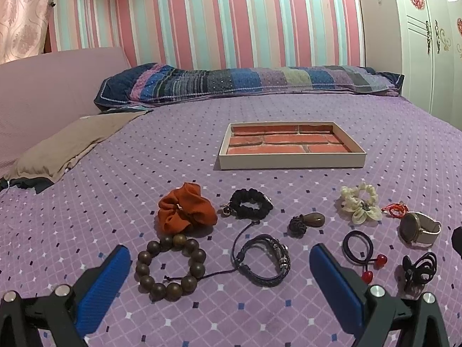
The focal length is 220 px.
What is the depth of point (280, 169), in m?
0.447
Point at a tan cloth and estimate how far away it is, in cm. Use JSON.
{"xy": [58, 154], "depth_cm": 64.7}
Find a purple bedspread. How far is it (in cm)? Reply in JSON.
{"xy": [234, 343], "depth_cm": 17.8}
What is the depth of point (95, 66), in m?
1.272
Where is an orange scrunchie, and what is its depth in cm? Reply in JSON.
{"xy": [183, 208], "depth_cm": 29.7}
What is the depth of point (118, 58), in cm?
156.8
